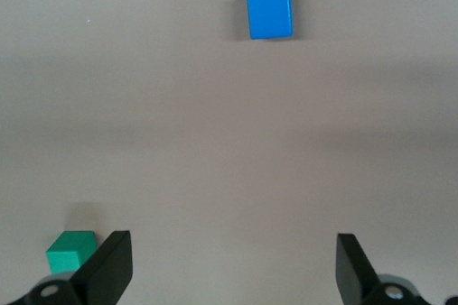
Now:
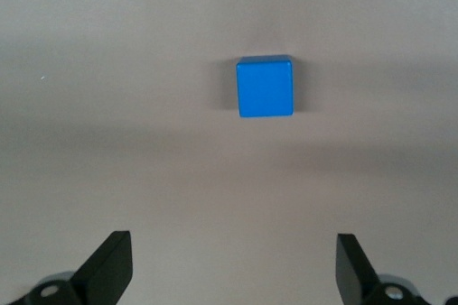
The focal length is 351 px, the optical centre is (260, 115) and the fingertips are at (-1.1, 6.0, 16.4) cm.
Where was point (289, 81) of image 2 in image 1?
[288, 8]
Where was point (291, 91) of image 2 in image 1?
[290, 16]
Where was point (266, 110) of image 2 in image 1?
[272, 31]
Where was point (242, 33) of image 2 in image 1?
out of view
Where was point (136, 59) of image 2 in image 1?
[164, 1]
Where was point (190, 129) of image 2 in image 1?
[210, 58]
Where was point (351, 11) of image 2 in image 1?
out of view
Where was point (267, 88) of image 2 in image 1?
[272, 13]
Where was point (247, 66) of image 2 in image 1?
out of view
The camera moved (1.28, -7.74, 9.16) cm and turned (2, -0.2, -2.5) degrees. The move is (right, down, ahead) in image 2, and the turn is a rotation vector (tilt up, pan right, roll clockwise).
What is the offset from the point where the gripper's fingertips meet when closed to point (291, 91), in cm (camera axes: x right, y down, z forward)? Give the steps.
Match in image 1: (290, 16)
Lens distortion: small
Corrected for the turn = (290, 16) rotated by (-2, 0.2, 2.5) degrees = (295, 30)
Parallax in y = 30 - 91 = -61 px
Pixels from centre = 30 - 115 = -85 px
Depth = (focal length * move down - pixels from centre * move ahead) / parallax = (351 * (-7.74) - (-85) * 9.16) / (-61) = (-2716.74 - (-778.6)) / (-61) = -1938.14 / (-61) = 31.8 cm
Right of the camera = (x - centre x) * depth / focal length = (291 - 260) * 31.8 / 351 = 2.8 cm
Down from the camera = (y - centre y) * depth / focal length = (91 - 115) * 31.8 / 351 = -2.2 cm
From the fingertips = (right, down, depth) - fingertips = (2.8, -2.2, 31.8) - (-1.1, 6.0, 16.4) = (3.9, -8.2, 15.4) cm
Is that point where the fingertips would close? no
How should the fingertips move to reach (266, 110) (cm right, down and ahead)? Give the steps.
Match in image 1: (272, 31)
Lens distortion: small
Corrected for the turn = (272, 31) rotated by (-2, 0.2, 2.5) degrees = (276, 44)
Parallax in y = 44 - 110 = -66 px
Pixels from centre = 44 - 115 = -71 px
Depth = (focal length * move down - pixels from centre * move ahead) / parallax = (351 * (-7.74) - (-71) * 9.16) / (-66) = (-2716.74 - (-650.36)) / (-66) = -2066.38 / (-66) = 31.3 cm
Right of the camera = (x - centre x) * depth / focal length = (266 - 260) * 31.3 / 351 = 0.5 cm
Down from the camera = (y - centre y) * depth / focal length = (110 - 115) * 31.3 / 351 = -0.4 cm
From the fingertips = (right, down, depth) - fingertips = (0.5, -0.4, 31.3) - (-1.1, 6.0, 16.4) = (1.6, -6.4, 14.9) cm
Is that point where the fingertips would close? no
